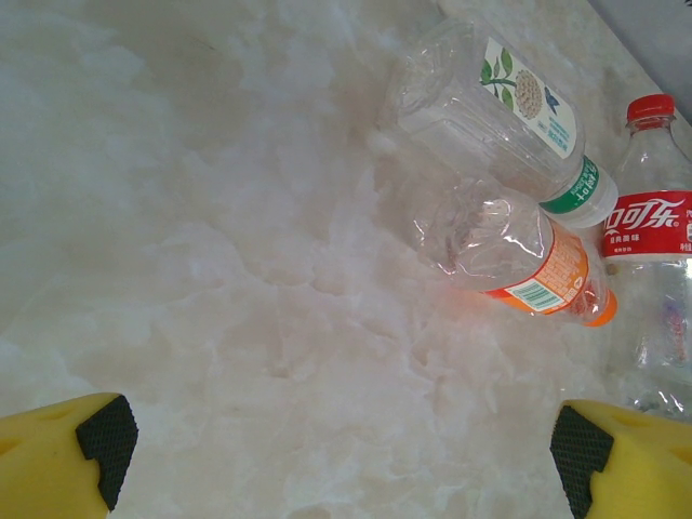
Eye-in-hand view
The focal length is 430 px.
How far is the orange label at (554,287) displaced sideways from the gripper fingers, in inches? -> It comes to 4.3 in to the right.
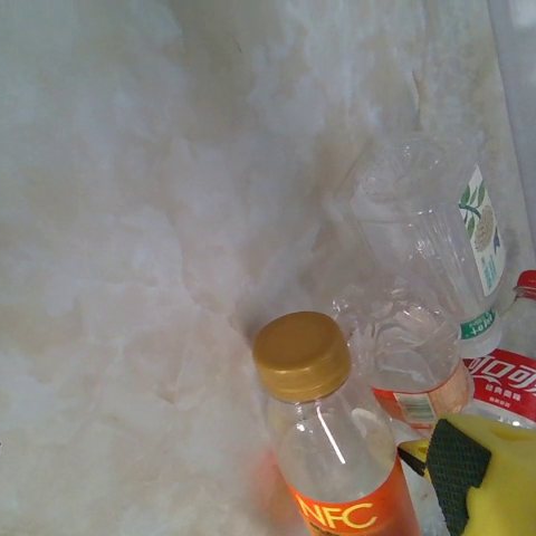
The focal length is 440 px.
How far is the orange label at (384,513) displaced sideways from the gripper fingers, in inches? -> It comes to 3.1 in to the right.
